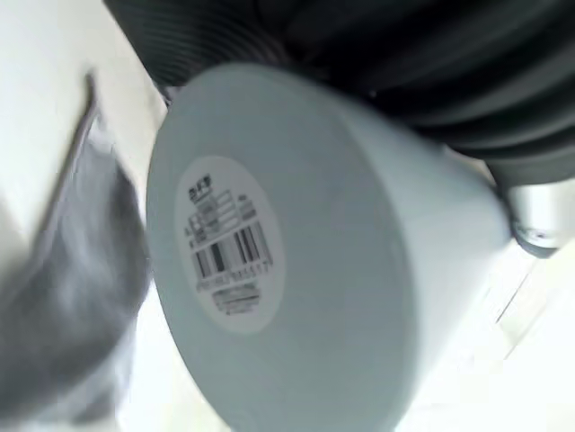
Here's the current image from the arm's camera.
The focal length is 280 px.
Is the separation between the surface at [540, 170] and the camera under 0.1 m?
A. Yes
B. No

A

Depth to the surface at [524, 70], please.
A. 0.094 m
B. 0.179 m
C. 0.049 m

C

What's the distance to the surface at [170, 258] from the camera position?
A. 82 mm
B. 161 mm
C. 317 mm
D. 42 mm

A

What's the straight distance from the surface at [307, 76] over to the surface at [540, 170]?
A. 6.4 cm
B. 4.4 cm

A

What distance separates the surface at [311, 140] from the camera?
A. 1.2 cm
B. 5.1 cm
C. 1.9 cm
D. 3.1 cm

B

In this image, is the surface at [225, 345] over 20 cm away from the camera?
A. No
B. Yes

A

